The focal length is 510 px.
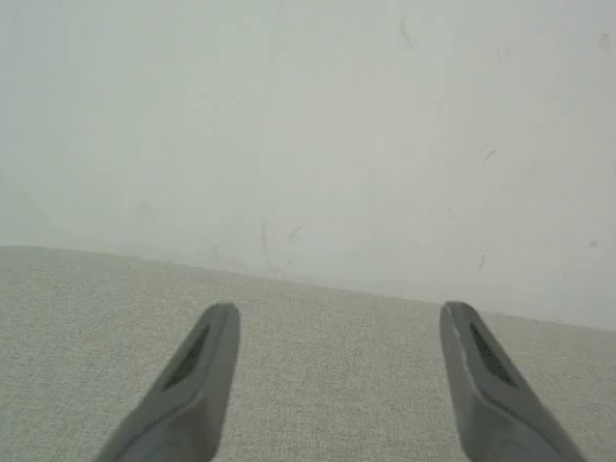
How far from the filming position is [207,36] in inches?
20.87

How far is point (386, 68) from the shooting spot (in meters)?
0.523

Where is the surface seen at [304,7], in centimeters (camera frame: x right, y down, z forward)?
(-0.3, -21.9, 51.0)

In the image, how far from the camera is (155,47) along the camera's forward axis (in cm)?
53.9

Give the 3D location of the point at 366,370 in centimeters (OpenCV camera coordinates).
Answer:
(3.8, 9.4, 34.1)

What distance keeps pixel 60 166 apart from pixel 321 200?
29.3 centimetres

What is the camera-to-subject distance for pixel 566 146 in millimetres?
535

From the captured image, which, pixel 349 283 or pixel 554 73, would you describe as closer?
pixel 554 73

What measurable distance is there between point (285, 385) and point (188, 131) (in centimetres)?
34.4

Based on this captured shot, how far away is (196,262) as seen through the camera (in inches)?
24.95

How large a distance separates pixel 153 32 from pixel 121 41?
0.114 ft

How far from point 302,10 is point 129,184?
0.271m

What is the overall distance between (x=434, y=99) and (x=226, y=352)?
0.487 metres

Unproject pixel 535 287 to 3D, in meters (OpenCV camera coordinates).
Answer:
(0.277, 0.069, 0.605)

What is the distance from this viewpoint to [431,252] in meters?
0.600

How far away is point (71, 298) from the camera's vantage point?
1.314ft

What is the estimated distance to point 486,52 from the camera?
507 millimetres

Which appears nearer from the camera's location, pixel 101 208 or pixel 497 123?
pixel 497 123

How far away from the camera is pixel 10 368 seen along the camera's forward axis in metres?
0.316

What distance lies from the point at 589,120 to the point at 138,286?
1.553ft
